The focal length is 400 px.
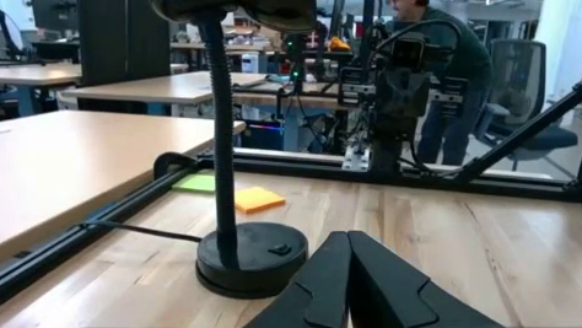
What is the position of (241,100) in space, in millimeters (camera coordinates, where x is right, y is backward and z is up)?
(-275, -2277, 357)

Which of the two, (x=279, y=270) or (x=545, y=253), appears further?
(x=545, y=253)

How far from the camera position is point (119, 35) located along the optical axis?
8.493 feet

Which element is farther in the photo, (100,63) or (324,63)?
(324,63)

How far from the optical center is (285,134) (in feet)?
7.761

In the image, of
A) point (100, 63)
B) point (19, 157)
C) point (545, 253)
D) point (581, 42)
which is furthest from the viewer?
point (581, 42)

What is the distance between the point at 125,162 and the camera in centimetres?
91.5

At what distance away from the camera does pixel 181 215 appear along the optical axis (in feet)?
1.927

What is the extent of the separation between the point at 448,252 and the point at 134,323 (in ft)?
1.211

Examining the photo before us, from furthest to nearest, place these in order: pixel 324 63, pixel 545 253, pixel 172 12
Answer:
pixel 324 63
pixel 545 253
pixel 172 12

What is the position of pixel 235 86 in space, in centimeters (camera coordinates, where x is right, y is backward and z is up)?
(-34.1, -251.4, 47.7)

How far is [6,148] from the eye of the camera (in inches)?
39.63

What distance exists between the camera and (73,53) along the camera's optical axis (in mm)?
3601

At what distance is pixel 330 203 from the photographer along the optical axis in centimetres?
64.1

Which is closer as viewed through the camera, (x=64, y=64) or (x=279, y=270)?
(x=279, y=270)

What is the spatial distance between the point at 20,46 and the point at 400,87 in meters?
4.024

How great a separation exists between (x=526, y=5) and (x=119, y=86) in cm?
478.7

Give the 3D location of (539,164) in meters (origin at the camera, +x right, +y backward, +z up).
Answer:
(2.028, -3.109, 0.001)

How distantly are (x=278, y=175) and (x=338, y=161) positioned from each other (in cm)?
13.0

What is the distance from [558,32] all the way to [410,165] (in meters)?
4.836

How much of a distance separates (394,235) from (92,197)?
1.696 feet

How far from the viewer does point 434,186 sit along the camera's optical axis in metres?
0.716

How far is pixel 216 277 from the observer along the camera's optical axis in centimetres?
39.9
